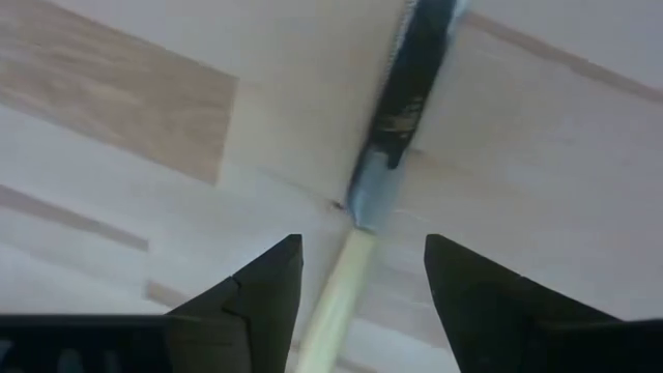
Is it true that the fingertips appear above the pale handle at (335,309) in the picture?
yes
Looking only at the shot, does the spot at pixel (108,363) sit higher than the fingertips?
no
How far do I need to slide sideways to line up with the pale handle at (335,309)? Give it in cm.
left 1
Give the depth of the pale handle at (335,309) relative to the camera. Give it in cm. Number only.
15
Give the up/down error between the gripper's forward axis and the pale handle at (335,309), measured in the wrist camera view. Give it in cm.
down 5
